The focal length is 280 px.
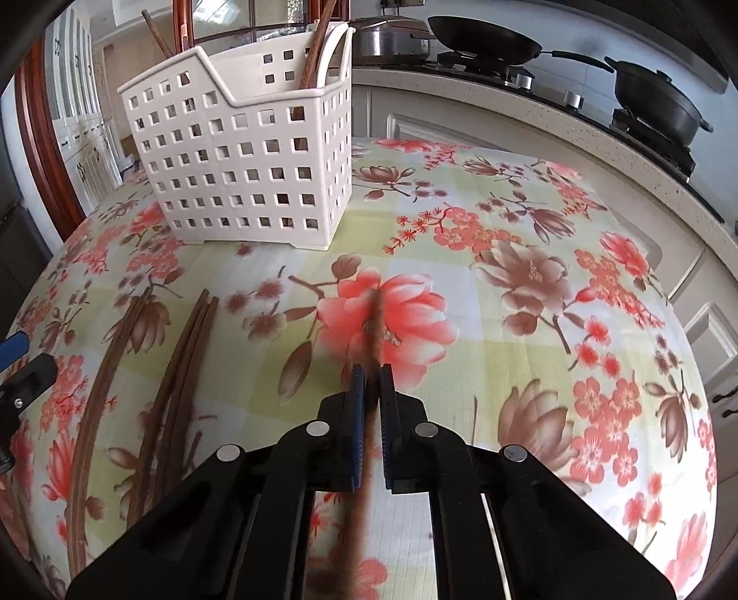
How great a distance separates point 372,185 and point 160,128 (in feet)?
0.639

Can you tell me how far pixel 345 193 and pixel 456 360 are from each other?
0.485 ft

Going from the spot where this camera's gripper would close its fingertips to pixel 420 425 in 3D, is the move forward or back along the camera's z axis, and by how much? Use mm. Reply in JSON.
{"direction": "back", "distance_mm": 54}

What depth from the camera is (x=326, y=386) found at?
0.430 feet

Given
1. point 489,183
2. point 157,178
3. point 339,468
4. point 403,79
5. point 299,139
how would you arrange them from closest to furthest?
1. point 339,468
2. point 299,139
3. point 157,178
4. point 489,183
5. point 403,79

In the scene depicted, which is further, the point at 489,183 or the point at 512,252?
the point at 489,183

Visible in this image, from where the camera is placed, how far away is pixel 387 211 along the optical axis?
0.741ft

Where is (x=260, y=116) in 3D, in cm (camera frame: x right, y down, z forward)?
(-5.8, -9.9, 11.8)

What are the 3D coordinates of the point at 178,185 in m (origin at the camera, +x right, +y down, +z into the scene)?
(-0.139, -0.086, 0.158)

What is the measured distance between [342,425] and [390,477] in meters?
0.021

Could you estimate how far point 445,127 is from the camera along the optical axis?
46.5 cm

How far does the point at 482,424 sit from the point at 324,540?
0.287 ft

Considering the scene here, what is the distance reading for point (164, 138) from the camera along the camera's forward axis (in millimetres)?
124

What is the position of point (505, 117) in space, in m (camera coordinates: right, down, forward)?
(0.220, -0.307, 0.355)

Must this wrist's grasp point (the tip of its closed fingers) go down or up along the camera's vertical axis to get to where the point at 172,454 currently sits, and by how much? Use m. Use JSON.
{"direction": "down", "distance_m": 0.035}

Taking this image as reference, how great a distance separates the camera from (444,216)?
22.5 cm

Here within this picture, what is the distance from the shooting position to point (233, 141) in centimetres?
13.0

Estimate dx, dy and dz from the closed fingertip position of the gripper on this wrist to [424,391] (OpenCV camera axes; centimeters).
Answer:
(2.4, 0.5, 0.1)

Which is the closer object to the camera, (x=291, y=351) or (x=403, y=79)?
(x=291, y=351)

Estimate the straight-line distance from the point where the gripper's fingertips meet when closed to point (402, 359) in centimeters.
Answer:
2.1

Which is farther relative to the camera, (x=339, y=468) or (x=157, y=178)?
(x=157, y=178)

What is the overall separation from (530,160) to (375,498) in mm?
447

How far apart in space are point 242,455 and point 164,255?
0.703 ft

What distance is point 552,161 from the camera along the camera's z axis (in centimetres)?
34.0

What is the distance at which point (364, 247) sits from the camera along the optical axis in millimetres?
196

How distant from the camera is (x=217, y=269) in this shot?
0.183 meters

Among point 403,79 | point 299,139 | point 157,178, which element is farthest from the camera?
point 403,79
